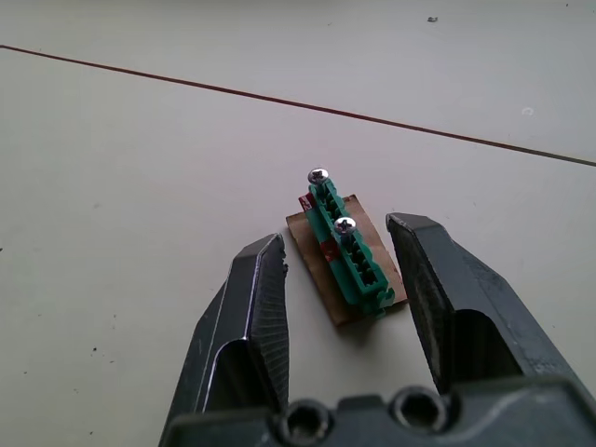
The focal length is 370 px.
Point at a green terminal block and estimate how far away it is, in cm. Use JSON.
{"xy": [360, 278], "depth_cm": 9.6}
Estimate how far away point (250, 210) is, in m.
0.127
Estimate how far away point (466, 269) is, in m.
0.067
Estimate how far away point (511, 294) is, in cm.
6.3
